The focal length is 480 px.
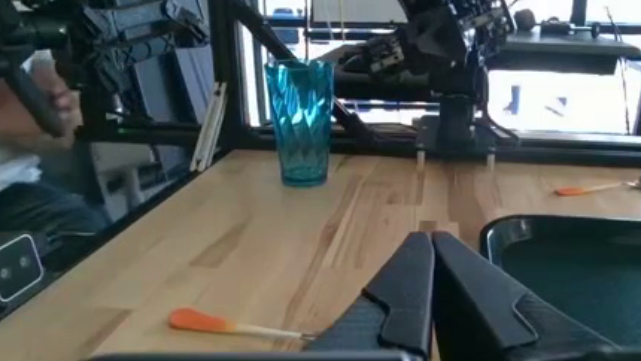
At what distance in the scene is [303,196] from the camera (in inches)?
24.75

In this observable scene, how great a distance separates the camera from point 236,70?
2.496ft

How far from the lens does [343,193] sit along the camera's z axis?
634 mm

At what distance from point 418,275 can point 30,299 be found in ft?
1.49

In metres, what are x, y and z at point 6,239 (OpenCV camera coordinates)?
(-0.256, 0.048, 0.439)

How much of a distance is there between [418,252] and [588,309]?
1.197 feet

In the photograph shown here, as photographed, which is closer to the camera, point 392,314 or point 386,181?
point 392,314

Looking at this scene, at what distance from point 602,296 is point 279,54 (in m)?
0.56

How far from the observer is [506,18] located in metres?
0.52

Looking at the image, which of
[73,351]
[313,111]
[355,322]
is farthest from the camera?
[313,111]

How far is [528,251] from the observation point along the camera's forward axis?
1.537ft

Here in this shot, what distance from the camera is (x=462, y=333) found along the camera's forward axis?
2.94 inches

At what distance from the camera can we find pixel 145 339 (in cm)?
38.4

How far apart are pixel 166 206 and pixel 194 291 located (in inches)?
7.90

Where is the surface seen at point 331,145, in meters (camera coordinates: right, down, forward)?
(0.021, -0.056, 0.778)

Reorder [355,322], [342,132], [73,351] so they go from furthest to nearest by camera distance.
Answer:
[342,132] > [73,351] > [355,322]

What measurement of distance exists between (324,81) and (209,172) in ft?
0.73

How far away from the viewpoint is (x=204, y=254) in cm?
50.1

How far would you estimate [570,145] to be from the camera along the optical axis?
29.12 inches

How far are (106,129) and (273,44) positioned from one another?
33.7 cm

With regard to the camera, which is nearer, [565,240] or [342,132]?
[565,240]

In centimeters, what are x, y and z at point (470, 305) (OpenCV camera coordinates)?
(2.2, 1.9, 7.0)

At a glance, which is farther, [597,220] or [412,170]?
[412,170]
